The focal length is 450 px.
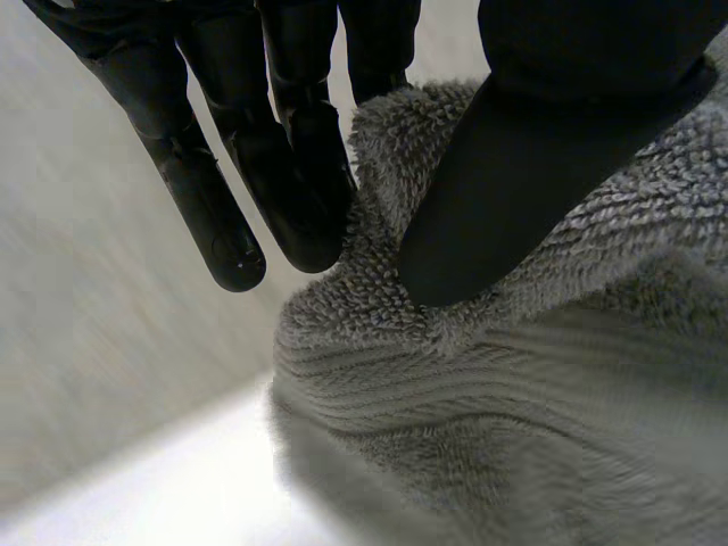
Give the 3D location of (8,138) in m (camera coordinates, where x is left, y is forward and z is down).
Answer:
(0.374, 0.464, -0.146)

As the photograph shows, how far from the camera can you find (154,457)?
0.488m

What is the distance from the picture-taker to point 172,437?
20.55 inches

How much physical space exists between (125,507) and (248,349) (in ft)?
0.706

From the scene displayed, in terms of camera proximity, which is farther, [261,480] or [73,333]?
[73,333]

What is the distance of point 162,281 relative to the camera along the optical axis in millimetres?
527

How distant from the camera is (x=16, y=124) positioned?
0.467 m

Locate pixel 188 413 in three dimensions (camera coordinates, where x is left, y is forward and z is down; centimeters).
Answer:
(21.5, 53.9, 16.6)

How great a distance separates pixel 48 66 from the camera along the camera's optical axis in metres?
0.478

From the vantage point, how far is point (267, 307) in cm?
58.1

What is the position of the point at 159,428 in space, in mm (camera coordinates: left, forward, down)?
(243, 526, 180)

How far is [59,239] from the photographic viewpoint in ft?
1.585

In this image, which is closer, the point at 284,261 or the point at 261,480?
the point at 261,480

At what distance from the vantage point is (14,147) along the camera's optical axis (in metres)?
0.466

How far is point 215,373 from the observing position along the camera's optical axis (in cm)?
55.3

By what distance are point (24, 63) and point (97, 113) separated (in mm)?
78

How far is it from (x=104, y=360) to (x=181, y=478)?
0.176 meters

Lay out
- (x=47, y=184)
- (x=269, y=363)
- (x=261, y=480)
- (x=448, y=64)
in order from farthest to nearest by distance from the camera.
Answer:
(x=448, y=64) → (x=269, y=363) → (x=47, y=184) → (x=261, y=480)

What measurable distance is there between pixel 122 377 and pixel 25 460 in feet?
0.397

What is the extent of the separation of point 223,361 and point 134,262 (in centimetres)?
15.8

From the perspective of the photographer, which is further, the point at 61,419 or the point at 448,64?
the point at 448,64

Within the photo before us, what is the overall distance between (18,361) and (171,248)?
0.193m

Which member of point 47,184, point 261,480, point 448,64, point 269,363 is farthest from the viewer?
point 448,64
